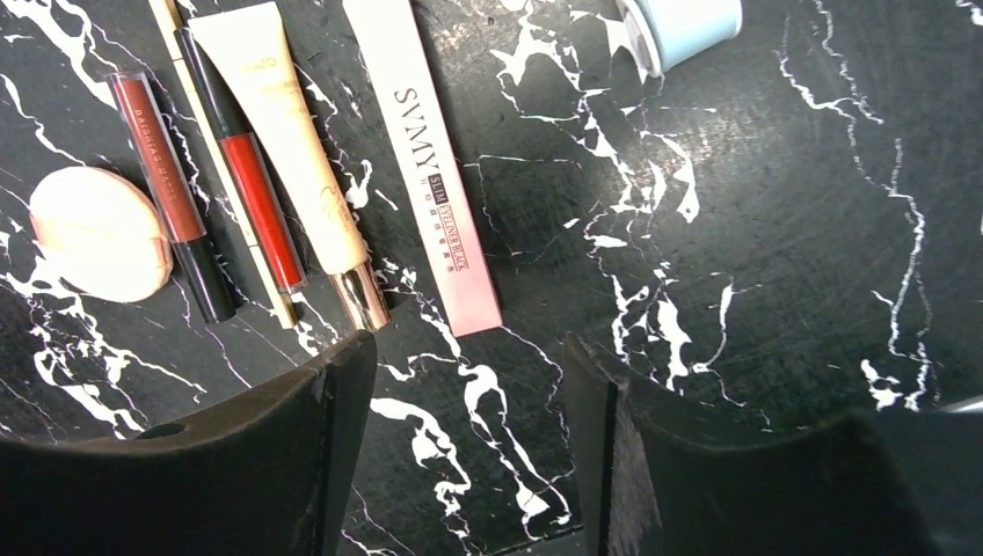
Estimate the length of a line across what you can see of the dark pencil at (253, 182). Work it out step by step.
Real span ≈ 9.7 cm
Opposite edges: (195, 42), (298, 289)
Span in pixels = √((298 - 195)² + (289 - 42)²) = 268 px
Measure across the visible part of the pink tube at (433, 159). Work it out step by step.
Real span ≈ 2.1 cm
Opposite edges: (400, 170), (454, 153)
Span in pixels = √((454 - 400)² + (170 - 153)²) = 57 px
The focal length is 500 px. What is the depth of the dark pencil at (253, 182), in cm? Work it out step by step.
Distance = focal length × real span / span in pixels = 500 × 9.7 / 268 = 18.1 cm
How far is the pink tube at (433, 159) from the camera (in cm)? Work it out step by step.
Distance = focal length × real span / span in pixels = 500 × 2.1 / 57 = 18.4 cm
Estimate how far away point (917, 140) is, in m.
0.174
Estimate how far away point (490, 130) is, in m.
0.188
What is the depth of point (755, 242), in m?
0.194
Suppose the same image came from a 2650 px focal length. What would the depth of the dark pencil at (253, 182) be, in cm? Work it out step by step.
Distance = focal length × real span / span in pixels = 2650 × 9.7 / 268 = 95.9 cm
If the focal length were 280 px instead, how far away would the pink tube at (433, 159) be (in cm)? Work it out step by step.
Distance = focal length × real span / span in pixels = 280 × 2.1 / 57 = 10.3 cm
